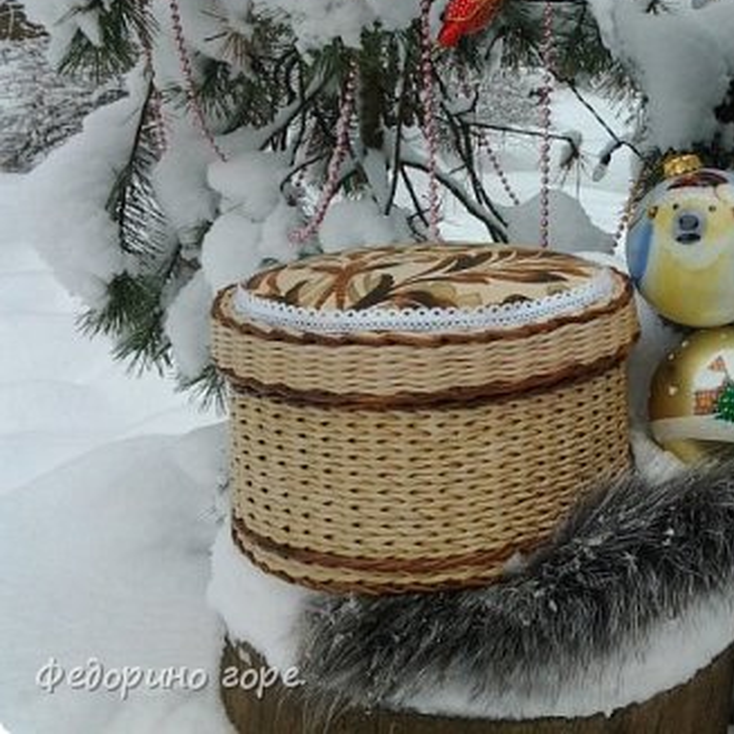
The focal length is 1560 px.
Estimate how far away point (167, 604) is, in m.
1.06
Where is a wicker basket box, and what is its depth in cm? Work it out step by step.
Location: (418, 407)
Edge pixels: (234, 470), (634, 340)
Span in pixels = √((634 - 234)² + (470 - 340)²) = 421 px
Physical span ≈ 21.6 cm
Depth = focal length · physical span / span in pixels = 1560 · 21.6 / 421 = 80.0 cm
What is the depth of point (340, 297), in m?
0.80
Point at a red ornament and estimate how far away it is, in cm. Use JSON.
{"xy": [474, 7], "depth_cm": 93.4}
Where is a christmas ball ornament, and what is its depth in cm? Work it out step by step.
Location: (705, 245)
Edge pixels: (687, 156), (721, 324)
Span in pixels = √((721 - 687)² + (324 - 156)²) = 171 px
Physical span ≈ 9.9 cm
Depth = focal length · physical span / span in pixels = 1560 · 9.9 / 171 = 90.3 cm
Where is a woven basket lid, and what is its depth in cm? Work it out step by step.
Location: (423, 322)
Edge pixels: (216, 335), (634, 313)
Span in pixels = √((634 - 216)² + (335 - 313)²) = 419 px
Physical span ≈ 21.5 cm
Depth = focal length · physical span / span in pixels = 1560 · 21.5 / 419 = 80.0 cm
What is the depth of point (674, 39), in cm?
111.1
